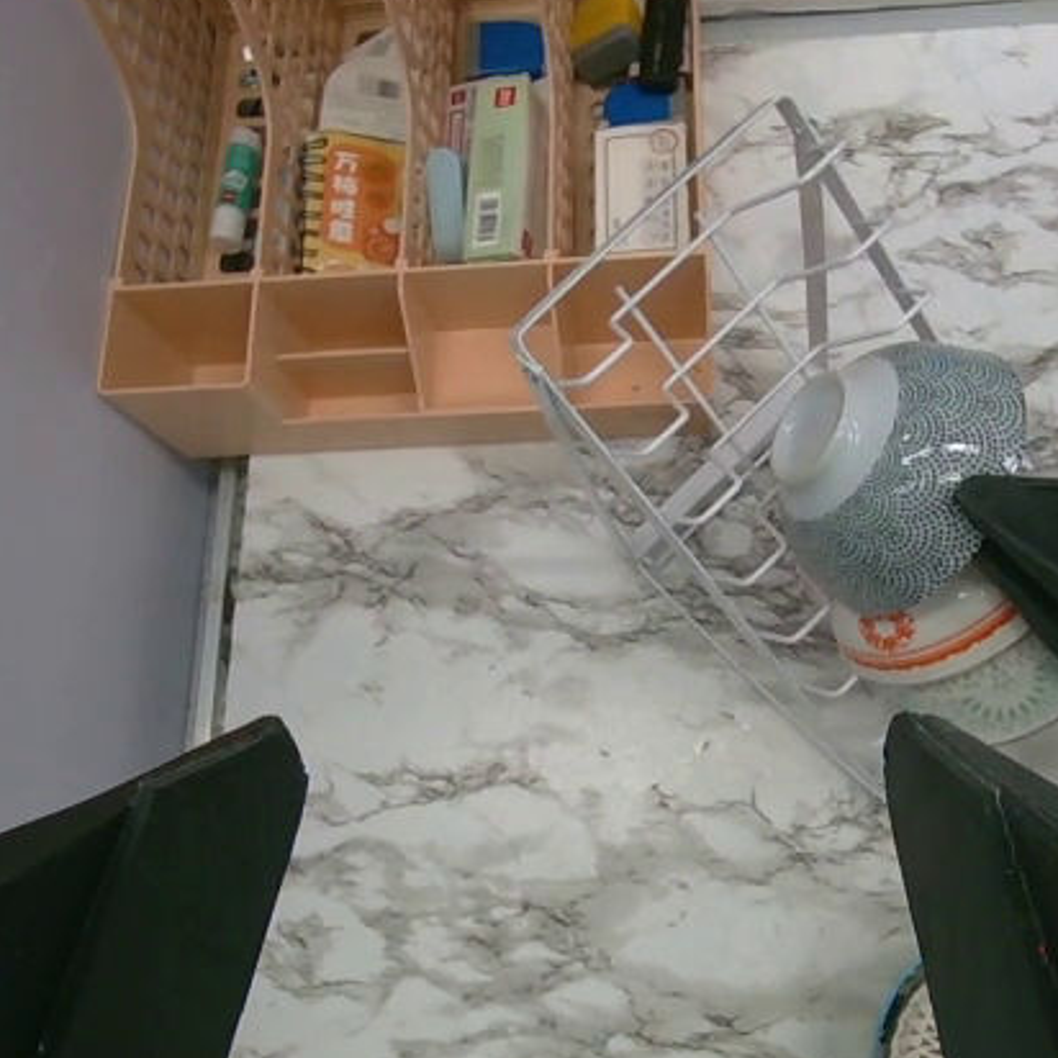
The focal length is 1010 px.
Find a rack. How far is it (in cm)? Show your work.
Pixel: (350, 365)
Edges: (123, 221), (593, 197)
Size in pixels = √((593 - 123)² + (221 - 197)²) = 471 px
True size ≈ 26.6 cm
Depth = focal length · true size / size in pixels = 1010 · 26.6 / 471 = 57.0 cm
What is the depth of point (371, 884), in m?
0.540
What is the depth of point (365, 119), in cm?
61.5
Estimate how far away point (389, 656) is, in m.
0.570
